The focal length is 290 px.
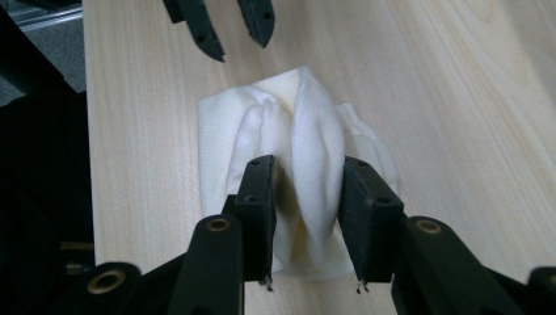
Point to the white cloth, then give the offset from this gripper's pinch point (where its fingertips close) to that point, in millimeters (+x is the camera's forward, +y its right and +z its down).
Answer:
(295, 131), offset (-33, -4, -14)

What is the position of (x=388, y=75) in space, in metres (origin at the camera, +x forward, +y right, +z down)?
(0.156, 0.061, -0.045)

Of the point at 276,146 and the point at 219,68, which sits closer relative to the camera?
the point at 276,146

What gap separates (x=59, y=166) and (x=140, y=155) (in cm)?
15.5

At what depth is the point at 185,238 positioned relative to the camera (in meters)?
0.14

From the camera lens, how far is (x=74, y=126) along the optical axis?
0.27 m

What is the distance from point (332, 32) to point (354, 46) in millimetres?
16

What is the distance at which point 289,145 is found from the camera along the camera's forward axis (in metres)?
0.09

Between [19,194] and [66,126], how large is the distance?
0.07 metres

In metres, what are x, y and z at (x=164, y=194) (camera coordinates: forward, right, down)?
(0.148, -0.059, 0.020)

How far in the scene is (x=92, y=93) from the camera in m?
0.17

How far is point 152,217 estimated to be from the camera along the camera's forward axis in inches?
5.72

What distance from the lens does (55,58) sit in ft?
3.08

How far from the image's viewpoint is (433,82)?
0.501 ft

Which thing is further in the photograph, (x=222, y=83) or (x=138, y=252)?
(x=222, y=83)

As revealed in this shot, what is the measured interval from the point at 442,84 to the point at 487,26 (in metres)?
0.05

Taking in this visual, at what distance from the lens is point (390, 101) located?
0.498ft

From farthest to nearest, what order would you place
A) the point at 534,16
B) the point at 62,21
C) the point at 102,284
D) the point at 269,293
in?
the point at 62,21
the point at 534,16
the point at 269,293
the point at 102,284
